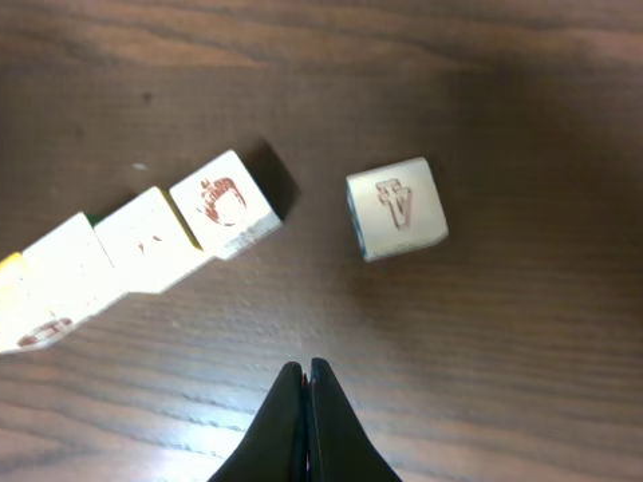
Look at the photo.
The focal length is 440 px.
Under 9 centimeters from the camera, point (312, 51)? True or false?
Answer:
false
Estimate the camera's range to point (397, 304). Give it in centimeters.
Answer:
Around 18.4 centimeters.
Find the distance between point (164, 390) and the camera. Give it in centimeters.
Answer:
Its depth is about 18.4 centimeters.
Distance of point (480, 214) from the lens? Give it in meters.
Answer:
About 0.188 meters.
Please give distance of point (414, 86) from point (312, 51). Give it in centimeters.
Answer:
About 5.0 centimeters apart.
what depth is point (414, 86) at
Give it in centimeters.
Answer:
19.9 centimeters, roughly.
